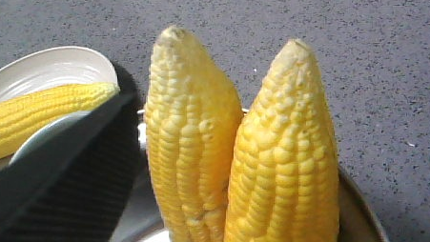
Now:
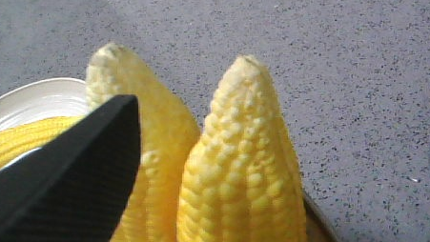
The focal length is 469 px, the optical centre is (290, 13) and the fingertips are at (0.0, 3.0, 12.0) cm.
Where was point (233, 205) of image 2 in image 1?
[285, 165]
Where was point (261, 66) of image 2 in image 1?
[308, 48]
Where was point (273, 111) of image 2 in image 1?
[318, 87]
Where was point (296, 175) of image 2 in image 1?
[334, 141]
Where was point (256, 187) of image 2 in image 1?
[305, 151]
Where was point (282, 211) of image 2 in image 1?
[325, 171]
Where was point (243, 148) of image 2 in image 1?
[294, 118]
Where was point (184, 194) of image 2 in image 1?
[239, 156]
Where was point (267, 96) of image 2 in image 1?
[314, 74]
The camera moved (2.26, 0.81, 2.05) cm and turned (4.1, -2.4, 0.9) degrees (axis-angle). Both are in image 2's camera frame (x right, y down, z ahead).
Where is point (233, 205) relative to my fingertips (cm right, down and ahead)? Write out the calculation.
In image 1: (285, 165)
Lens distortion: small
With the camera's turn undone = (285, 165) rotated by (-4.1, 2.4, -0.9) degrees = (308, 203)
Shift in x = 308 − 233 = 75 px
Pixels from centre = 308 − 290 = 18 px
Depth = (focal length × move right − pixels from centre × move ahead) ÷ shift = (469 × 2.26 − 18 × 2.05) ÷ 75 = (1059.94 − 36.9) ÷ 75 = 1023.04 ÷ 75 = 13.6 cm
Right of the camera = (x − centre x) × depth ÷ focal length = (233 − 290) × 13.6 ÷ 469 = -1.7 cm
Down from the camera = (y − centre y) × depth ÷ focal length = (205 − 13) × 13.6 ÷ 469 = 5.6 cm
From the fingertips = (right, down, depth) − fingertips = (-1.7, 5.6, 13.6) − (0.0, 3.0, 12.0) = (-1.7, 2.6, 1.6) cm
If I closed now, would that point be between the fingertips? no
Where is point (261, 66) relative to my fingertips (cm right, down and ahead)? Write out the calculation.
In image 1: (308, 48)
Lens distortion: small
With the camera's turn undone = (308, 48) rotated by (-4.1, 2.4, -0.9) degrees = (329, 82)
Shift in x = 329 − 261 = 68 px
Pixels from centre = 329 − 290 = 39 px
Depth = (focal length × move right − pixels from centre × move ahead) ÷ shift = (469 × 2.26 − 39 × 2.05) ÷ 68 = (1059.94 − 79.95) ÷ 68 = 979.99 ÷ 68 = 14.4 cm
Right of the camera = (x − centre x) × depth ÷ focal length = (261 − 290) × 14.4 ÷ 469 = -0.9 cm
Down from the camera = (y − centre y) × depth ÷ focal length = (66 − 13) × 14.4 ÷ 469 = 1.6 cm
From the fingertips = (right, down, depth) − fingertips = (-0.9, 1.6, 14.4) − (0.0, 3.0, 12.0) = (-0.9, -1.4, 2.4) cm
If I closed now, would that point be between the fingertips? no
